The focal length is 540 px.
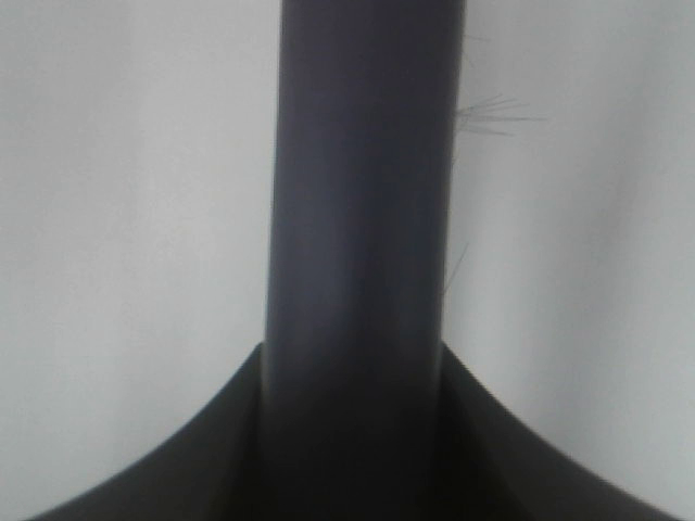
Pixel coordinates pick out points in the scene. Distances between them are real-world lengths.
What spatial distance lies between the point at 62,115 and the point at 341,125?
0.721ft

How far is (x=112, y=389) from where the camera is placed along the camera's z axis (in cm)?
28.6

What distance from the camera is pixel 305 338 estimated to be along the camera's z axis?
0.089m

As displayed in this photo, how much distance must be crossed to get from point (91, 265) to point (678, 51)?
31.7cm

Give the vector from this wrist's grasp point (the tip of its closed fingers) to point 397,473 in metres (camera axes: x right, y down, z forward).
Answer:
(0.008, 0.006, -0.032)

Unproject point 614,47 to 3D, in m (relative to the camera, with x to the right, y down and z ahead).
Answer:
(0.135, -0.099, 0.278)

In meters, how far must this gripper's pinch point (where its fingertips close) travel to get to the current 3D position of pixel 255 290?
0.170

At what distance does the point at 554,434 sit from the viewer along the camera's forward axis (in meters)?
0.320

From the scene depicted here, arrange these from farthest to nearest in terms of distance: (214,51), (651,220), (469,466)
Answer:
1. (651,220)
2. (214,51)
3. (469,466)

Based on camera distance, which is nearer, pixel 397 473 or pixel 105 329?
pixel 397 473

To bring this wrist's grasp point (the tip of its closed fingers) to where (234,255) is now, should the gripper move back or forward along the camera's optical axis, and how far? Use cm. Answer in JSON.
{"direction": "forward", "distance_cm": 15.8}

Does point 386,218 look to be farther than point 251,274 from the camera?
No

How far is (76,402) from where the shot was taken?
286 millimetres

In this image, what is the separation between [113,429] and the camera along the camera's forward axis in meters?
0.291

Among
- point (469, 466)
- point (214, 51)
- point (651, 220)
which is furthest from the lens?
point (651, 220)

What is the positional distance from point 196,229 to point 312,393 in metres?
0.201

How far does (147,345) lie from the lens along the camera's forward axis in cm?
28.3

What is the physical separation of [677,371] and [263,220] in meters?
0.254

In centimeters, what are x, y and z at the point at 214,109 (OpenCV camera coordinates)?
(-6.5, -6.4, 26.4)

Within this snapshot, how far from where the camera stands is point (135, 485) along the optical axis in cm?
6.7

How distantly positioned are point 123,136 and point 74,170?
0.029 meters

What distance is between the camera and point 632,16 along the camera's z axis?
0.907 ft

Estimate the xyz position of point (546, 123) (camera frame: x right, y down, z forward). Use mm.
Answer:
(103, -61, 282)

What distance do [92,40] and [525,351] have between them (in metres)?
0.272

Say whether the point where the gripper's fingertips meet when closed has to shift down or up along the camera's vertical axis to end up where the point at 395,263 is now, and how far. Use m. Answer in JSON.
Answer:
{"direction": "up", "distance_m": 0.028}

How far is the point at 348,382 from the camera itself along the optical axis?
88 mm

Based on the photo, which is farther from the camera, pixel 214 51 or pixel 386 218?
pixel 214 51
